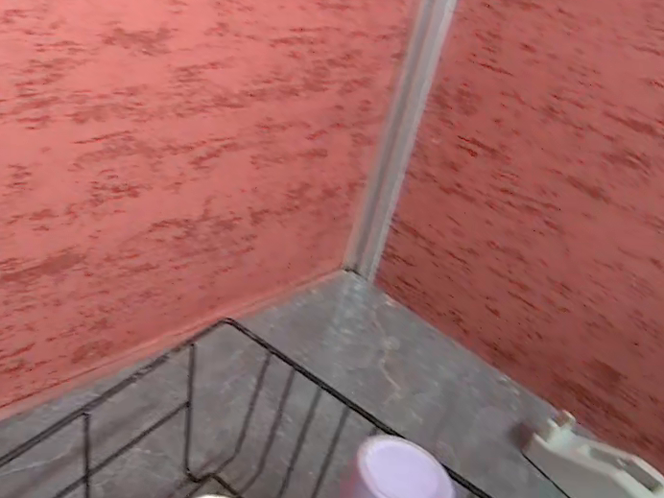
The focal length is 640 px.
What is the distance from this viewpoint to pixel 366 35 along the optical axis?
0.781 meters

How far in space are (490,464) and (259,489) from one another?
9.86 inches

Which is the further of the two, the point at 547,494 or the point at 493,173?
the point at 493,173

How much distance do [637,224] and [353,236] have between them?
1.187 feet

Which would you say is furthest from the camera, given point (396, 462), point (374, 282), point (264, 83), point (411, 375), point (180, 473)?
point (374, 282)

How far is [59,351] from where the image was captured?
614 mm

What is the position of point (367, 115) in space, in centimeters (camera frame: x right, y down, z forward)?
(4.1, -16.9, 86.9)

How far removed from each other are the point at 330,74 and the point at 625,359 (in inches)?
18.03

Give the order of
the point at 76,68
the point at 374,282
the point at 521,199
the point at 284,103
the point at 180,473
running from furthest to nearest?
the point at 374,282 > the point at 521,199 > the point at 284,103 > the point at 180,473 > the point at 76,68

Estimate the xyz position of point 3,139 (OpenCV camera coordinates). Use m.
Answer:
(-0.253, -0.079, 0.457)

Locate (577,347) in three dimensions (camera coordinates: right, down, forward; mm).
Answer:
(285, 106, 863)

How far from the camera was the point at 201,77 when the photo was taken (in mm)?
592

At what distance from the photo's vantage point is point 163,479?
0.561 meters

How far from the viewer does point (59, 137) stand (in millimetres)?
497

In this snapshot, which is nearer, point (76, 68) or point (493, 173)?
point (76, 68)

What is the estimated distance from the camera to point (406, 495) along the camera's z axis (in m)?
0.418

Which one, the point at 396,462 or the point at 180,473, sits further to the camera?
the point at 180,473

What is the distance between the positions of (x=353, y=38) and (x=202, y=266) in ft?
1.009

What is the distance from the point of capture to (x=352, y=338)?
2.700 ft

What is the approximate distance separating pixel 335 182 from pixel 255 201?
0.160m

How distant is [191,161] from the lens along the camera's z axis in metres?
0.636

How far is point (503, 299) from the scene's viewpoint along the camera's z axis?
2.972 ft

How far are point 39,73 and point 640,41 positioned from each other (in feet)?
2.038
